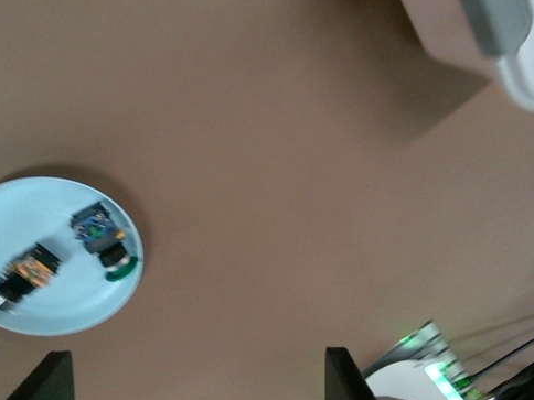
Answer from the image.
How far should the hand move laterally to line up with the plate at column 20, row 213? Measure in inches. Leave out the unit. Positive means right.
-7.8

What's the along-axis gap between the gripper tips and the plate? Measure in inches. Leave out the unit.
10.3

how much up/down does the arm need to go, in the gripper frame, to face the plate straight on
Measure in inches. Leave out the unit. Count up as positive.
0.9

